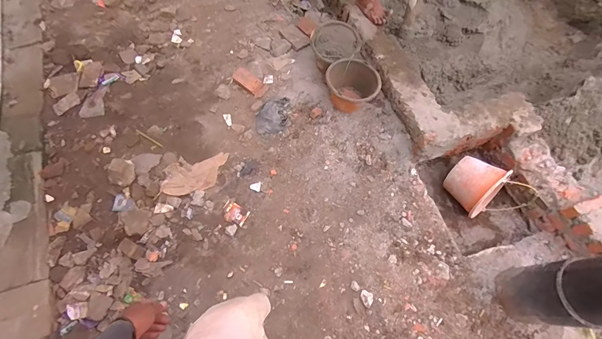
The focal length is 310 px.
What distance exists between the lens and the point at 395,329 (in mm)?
1161

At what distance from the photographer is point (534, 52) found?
1.636 meters

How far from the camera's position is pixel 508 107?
1.389 m

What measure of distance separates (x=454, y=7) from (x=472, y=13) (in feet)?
0.336

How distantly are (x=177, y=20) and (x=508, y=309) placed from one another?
204.1 centimetres

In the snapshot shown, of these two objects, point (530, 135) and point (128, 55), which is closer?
point (530, 135)

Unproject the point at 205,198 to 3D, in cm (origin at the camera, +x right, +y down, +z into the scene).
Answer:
(-42.5, 12.7, 137.0)

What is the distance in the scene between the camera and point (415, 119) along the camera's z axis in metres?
1.347

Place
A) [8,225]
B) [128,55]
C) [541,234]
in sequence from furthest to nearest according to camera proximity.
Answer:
[128,55], [541,234], [8,225]

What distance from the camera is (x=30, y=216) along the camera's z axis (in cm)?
124.4

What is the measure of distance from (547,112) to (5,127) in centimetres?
251.5

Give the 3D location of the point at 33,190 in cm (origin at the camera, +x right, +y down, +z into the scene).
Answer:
(-108.5, 8.7, 124.9)

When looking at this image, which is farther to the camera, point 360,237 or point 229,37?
point 229,37

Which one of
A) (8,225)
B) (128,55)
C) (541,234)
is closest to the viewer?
(8,225)

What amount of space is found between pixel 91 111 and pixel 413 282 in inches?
64.80

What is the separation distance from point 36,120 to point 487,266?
6.850ft

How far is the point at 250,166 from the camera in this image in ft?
4.693

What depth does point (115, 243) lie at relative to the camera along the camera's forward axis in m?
1.253

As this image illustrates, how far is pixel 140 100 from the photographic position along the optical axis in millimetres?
1505

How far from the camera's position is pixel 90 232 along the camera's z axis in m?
1.265

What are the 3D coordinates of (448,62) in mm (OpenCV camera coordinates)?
(746, -541, 1551)

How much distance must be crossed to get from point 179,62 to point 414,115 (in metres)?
1.202

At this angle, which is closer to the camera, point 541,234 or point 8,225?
point 8,225
